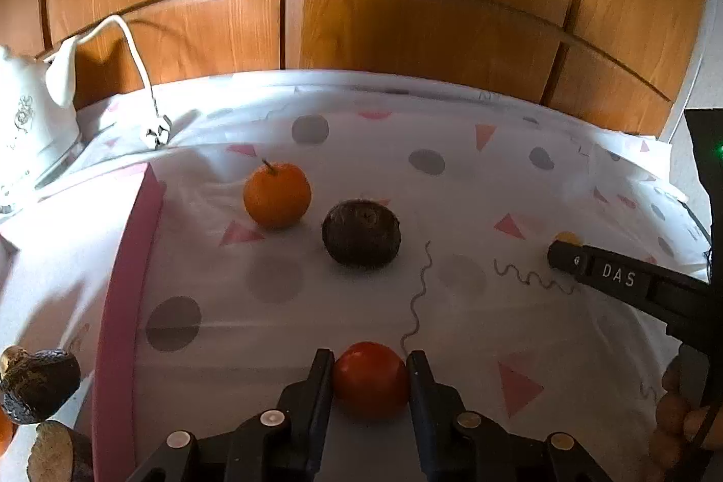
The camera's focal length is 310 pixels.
**How far back from the lens is the red tomato? Round it.**
10 cm.

**Width of the dark wrinkled fruit at (361, 232) please. Round it.**
4 cm.

**How far is the dark wrinkled fruit at (361, 232) from me, looking through this camera? Round it.**
16 cm.

